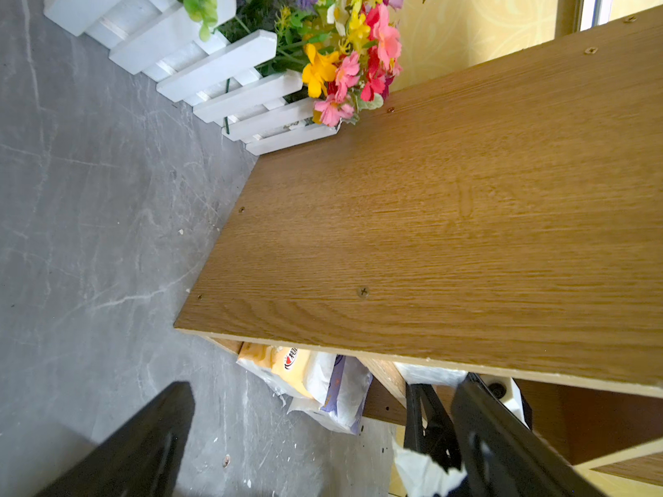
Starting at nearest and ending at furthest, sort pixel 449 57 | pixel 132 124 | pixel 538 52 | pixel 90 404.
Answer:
1. pixel 90 404
2. pixel 132 124
3. pixel 538 52
4. pixel 449 57

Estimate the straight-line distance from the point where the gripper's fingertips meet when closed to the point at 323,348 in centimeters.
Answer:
7.7

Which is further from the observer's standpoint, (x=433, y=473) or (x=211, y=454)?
(x=211, y=454)

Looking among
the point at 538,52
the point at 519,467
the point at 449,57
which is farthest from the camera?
the point at 449,57

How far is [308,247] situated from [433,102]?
6.81 inches

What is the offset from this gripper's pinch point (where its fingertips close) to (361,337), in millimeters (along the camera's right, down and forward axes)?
(22, 0, 66)

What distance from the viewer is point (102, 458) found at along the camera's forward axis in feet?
0.201

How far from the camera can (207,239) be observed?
10.59 inches

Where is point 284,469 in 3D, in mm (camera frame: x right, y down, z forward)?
(-61, 266, 361)

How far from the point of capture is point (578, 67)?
0.211 m

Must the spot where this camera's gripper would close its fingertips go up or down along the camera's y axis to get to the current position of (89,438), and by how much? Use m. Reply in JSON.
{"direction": "down", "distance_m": 0.069}

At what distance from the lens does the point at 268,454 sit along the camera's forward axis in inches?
13.15

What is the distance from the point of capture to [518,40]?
440mm

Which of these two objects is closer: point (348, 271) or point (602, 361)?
point (602, 361)

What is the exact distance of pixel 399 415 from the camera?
41.2cm

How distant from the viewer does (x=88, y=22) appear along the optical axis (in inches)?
6.57

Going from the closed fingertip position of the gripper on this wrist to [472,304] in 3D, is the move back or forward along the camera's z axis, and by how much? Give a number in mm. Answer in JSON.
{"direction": "forward", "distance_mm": 53}

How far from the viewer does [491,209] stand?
17.5 centimetres

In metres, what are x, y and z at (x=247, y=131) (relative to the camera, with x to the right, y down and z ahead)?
(-0.090, -0.117, 0.288)

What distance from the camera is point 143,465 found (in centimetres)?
7.3

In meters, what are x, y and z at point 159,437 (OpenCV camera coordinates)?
(-0.049, 0.050, 0.078)

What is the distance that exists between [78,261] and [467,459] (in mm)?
232

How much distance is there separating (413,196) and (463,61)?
410 millimetres

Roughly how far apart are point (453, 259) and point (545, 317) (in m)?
0.049

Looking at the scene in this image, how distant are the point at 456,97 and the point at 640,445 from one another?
10.66 inches

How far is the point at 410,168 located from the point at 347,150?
7.4cm

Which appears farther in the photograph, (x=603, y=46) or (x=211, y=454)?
(x=211, y=454)
